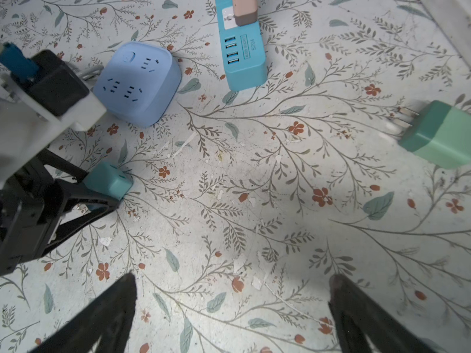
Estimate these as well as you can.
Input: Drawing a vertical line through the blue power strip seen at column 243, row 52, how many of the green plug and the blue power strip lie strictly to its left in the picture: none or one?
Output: none
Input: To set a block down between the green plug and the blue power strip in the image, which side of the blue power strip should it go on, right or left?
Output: right
